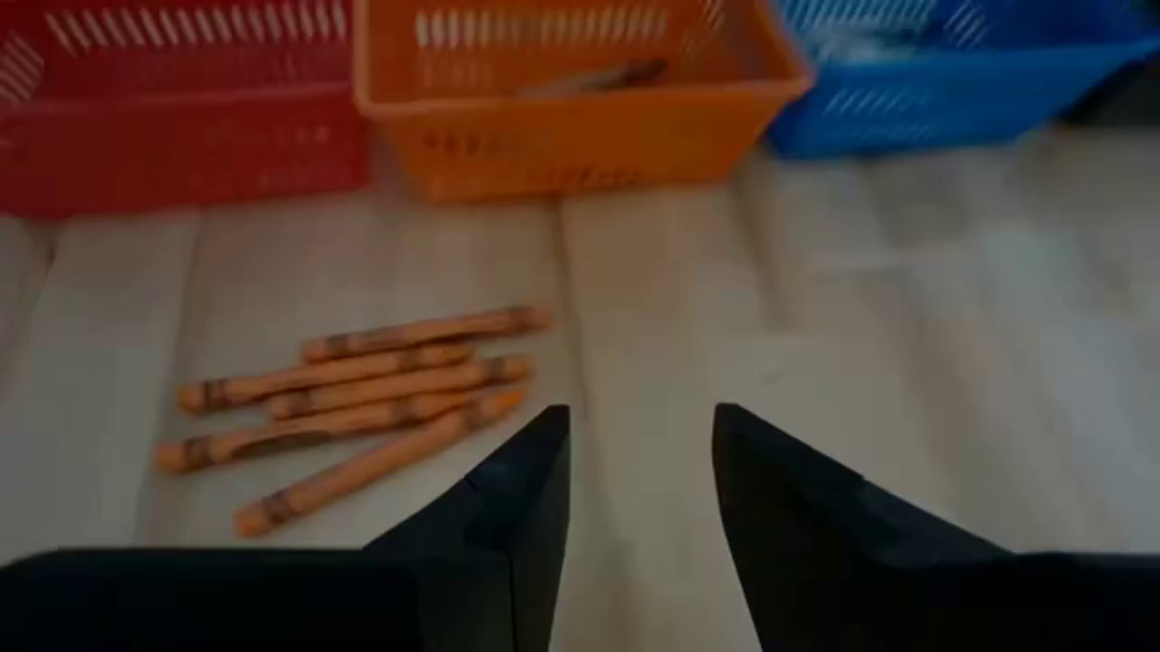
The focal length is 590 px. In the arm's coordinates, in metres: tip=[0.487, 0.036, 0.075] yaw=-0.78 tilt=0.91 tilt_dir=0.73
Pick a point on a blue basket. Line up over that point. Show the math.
Blue basket: at (948, 73)
Spot straight below the gripper: (600, 527)
Gap right in the image ≈ 0.128 m
Gap up in the image ≈ 0.156 m
Image right, in the arm's axes = (cos(yaw), sin(yaw)) = (cos(-0.78), sin(-0.78)) = (0.711, -0.703)
Image up, in the arm's axes = (-sin(yaw), cos(yaw)) = (0.703, 0.711)
Move = gap right × image right + gap up × image up = 0.128 × (0.711, -0.703) + 0.156 × (0.703, 0.711) = (0.201, 0.021) m
Goal = tip + move = (0.487, 0.036) + (0.201, 0.021) = (0.688, 0.057) m
Length of the move = √(0.201² + 0.021²) = 0.202 m
Lined up to begin with (within 0.02 m)? 0.202 ≥ 0.02, so no
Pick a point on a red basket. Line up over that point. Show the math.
Red basket: at (174, 98)
Spot straight below the gripper: (600, 527)
Gap right in the image ≈ -0.133 m
Gap up in the image ≈ 0.107 m
Image right, in the arm's axes = (cos(yaw), sin(yaw)) = (cos(-0.78), sin(-0.78)) = (0.711, -0.703)
Image up, in the arm's axes = (-sin(yaw), cos(yaw)) = (0.703, 0.711)
Move = gap right × image right + gap up × image up = -0.133 × (0.711, -0.703) + 0.107 × (0.703, 0.711) = (-0.019, 0.170) m
Goal = tip + move = (0.487, 0.036) + (-0.019, 0.170) = (0.468, 0.206) m
Length of the move = √((-0.019)² + 0.170²) = 0.171 m
Lined up to begin with (within 0.02 m)? 0.171 ≥ 0.02, so no
